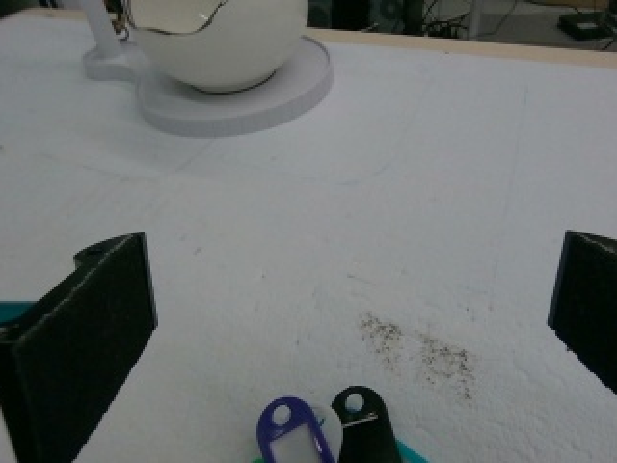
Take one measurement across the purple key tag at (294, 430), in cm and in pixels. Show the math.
Physical size ≈ 2.2 cm
Edges: (257, 430), (319, 430)
Size in the image = 319 − 257 = 62 px
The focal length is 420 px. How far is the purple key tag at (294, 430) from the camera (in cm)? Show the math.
Distance = focal length × physical size ÷ size in the image = 420 × 2.2 ÷ 62 = 14.9 cm
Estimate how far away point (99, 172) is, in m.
0.291
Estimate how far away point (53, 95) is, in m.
0.387
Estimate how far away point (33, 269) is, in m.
0.231
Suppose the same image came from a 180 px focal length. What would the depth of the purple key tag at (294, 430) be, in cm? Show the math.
Distance = focal length × physical size ÷ size in the image = 180 × 2.2 ÷ 62 = 6.4 cm
